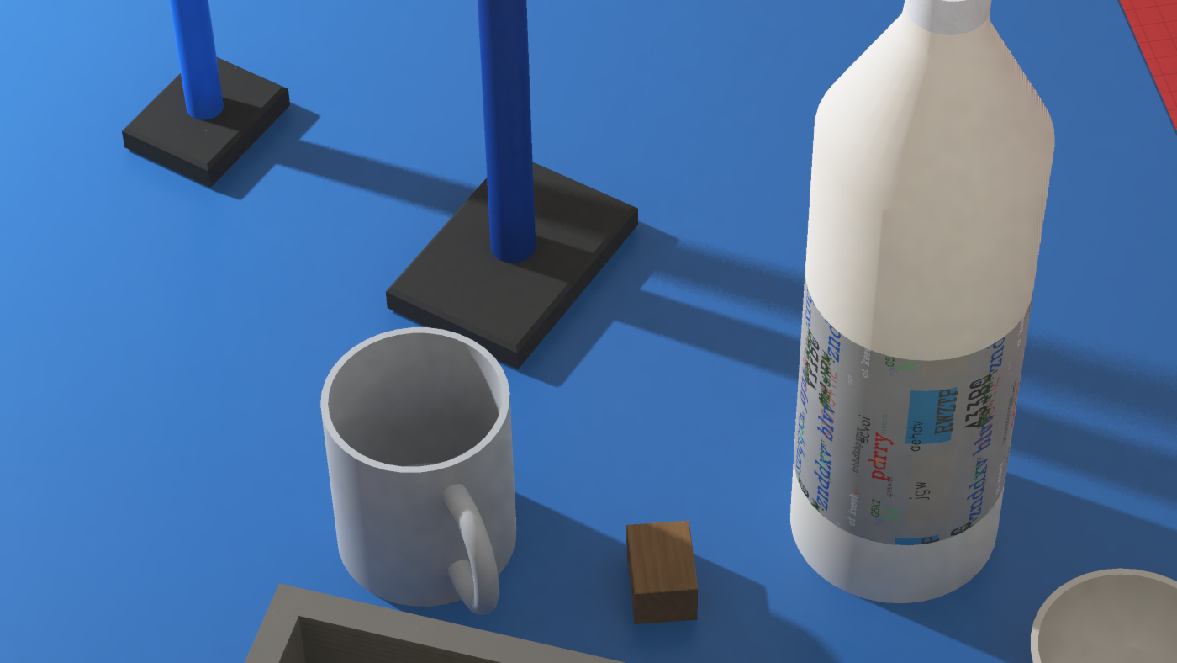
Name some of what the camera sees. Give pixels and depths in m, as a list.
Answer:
- block (662,572): 1.237 m

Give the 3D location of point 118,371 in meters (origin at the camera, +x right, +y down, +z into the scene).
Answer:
(-0.209, 0.018, 1.340)

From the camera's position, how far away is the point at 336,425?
1237mm

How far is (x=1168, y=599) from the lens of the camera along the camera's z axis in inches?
48.16

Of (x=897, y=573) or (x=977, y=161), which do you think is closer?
(x=977, y=161)

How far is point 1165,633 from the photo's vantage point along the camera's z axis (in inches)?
48.31

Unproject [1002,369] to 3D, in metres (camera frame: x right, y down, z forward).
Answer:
(0.159, 0.015, 1.159)

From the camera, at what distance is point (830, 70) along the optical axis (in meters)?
1.461

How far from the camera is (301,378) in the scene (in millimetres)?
1336

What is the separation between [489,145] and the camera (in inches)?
51.51

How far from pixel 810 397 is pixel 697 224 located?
0.218 m

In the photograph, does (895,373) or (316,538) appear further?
(316,538)

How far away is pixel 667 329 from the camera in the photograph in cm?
135.2

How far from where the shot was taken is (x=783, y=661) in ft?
4.046

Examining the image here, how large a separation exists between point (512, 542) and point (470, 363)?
0.269 feet

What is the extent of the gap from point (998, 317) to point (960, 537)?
13.2cm

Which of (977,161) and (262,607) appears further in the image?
(262,607)

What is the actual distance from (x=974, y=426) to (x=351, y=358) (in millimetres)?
254
